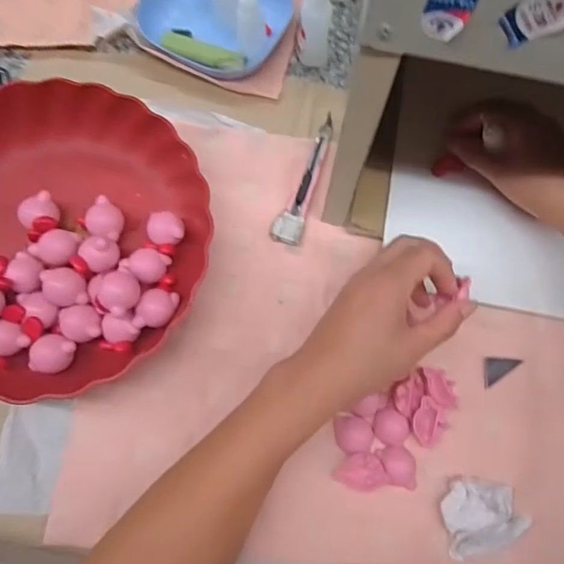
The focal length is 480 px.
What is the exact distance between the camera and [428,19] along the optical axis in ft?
0.664

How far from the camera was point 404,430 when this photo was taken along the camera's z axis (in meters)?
0.375

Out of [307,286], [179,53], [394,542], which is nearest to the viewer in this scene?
[394,542]

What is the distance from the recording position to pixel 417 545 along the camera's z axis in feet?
1.156

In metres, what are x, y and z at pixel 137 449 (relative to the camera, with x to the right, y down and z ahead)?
(-0.109, 0.126, 0.377)

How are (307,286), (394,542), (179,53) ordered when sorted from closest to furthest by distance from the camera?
(394,542)
(307,286)
(179,53)

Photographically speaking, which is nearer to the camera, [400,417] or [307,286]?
[400,417]

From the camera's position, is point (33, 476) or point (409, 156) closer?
point (33, 476)

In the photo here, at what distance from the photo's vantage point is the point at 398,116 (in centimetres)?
44.0

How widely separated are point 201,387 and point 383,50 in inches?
11.08

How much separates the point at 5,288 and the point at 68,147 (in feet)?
0.434

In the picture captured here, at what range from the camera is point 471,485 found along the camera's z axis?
1.160 ft

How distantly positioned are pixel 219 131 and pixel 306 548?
361 millimetres

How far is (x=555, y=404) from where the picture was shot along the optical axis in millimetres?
376

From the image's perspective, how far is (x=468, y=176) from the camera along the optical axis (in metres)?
0.419

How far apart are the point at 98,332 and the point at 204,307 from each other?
81 mm

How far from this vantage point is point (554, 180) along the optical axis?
0.354 metres

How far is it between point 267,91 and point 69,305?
0.888 feet

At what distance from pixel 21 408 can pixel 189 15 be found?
39.6 cm

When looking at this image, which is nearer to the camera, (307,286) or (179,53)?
(307,286)

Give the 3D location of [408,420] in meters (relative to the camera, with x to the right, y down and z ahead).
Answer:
(0.100, 0.109, 0.374)

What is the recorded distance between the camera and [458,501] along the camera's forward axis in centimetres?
34.9

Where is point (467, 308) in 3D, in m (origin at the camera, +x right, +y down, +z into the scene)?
(0.129, 0.018, 0.323)
